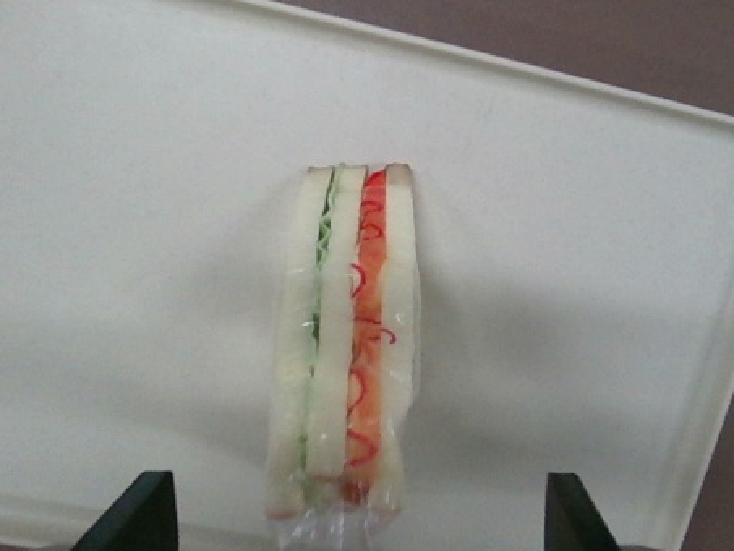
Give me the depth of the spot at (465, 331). ~0.289m
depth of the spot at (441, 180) ~0.277m
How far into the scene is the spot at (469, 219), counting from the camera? ~0.280m
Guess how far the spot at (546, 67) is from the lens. ~0.269m
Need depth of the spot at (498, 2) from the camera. ~0.264m
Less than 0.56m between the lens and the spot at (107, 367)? yes
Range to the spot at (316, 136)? ~0.275m
